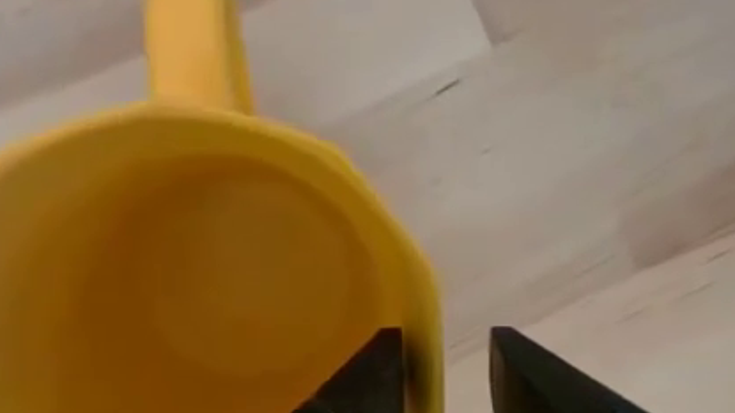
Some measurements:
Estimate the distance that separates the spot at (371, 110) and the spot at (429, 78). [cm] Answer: 2.1
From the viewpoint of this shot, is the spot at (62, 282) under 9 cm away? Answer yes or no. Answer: no
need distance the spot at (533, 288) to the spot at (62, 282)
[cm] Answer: 14.2
